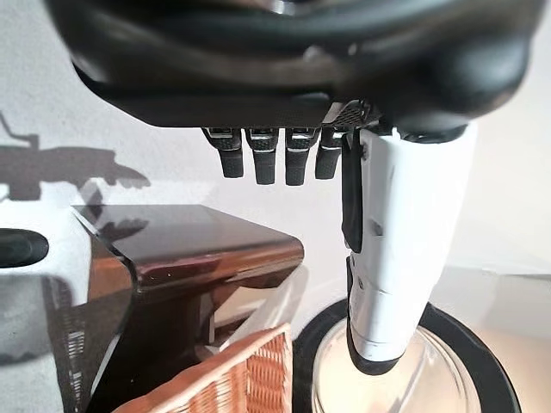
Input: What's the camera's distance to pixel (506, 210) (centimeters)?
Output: 149.2 cm
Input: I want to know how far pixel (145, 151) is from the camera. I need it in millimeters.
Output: 665 mm
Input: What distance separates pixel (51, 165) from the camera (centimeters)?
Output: 53.7 cm
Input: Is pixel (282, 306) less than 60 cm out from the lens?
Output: no
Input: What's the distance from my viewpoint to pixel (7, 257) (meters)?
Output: 0.445 m
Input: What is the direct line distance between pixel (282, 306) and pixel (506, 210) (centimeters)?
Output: 134.6 cm
